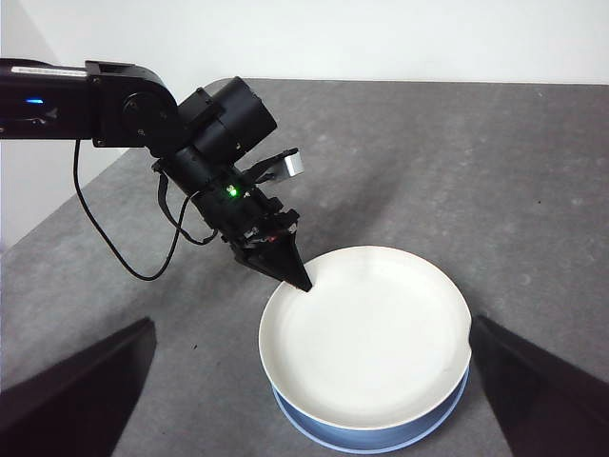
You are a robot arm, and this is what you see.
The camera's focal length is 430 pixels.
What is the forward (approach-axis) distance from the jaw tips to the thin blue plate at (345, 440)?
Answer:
17.7 centimetres
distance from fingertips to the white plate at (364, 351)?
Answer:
31.7 centimetres
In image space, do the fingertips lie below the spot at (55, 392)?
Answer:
no
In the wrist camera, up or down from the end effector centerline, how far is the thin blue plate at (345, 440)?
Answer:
down by 23.5 centimetres
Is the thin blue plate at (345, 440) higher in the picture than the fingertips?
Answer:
no
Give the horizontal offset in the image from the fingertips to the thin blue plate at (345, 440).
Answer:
right by 2.9 centimetres
